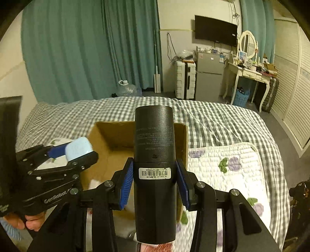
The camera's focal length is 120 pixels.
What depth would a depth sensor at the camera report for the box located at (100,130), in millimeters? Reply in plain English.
The camera is separated from the box located at (100,130) by 288 mm.
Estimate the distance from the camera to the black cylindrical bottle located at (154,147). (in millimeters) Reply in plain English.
Looking through the camera, the black cylindrical bottle located at (154,147) is about 104 mm away.
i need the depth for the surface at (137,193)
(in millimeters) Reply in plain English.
As far as I can tell, the surface at (137,193) is 99 mm from the camera.
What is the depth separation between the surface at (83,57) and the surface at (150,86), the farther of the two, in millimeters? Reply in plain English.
With the surface at (83,57) set to zero depth, the surface at (150,86) sits at 1072 mm.
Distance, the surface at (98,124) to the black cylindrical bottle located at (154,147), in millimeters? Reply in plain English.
The vector from the surface at (98,124) to the black cylindrical bottle located at (154,147) has a length of 220 mm.
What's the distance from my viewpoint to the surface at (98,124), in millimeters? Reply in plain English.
From the viewpoint of this photo, the surface at (98,124) is 272 mm away.
